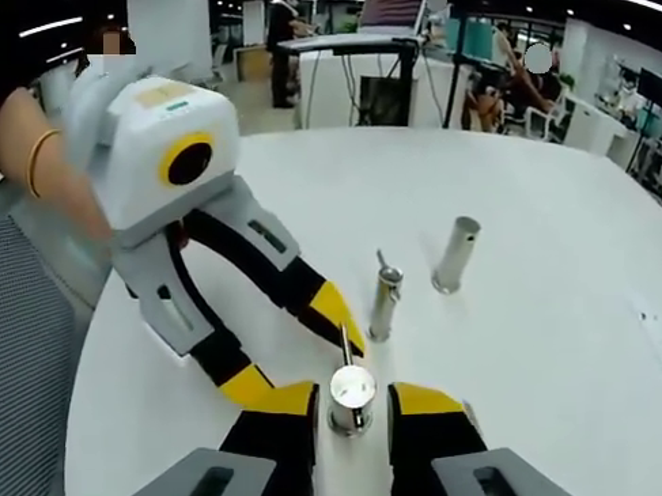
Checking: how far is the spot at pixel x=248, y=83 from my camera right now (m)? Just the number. 4.19
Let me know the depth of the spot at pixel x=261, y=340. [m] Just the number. 0.19
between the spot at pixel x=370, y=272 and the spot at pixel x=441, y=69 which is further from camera spot at pixel x=441, y=69
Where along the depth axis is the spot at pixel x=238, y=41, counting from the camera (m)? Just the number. 3.71
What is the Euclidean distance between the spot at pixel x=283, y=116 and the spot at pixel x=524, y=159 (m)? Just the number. 2.93
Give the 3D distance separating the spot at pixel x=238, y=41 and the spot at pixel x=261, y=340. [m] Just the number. 5.20
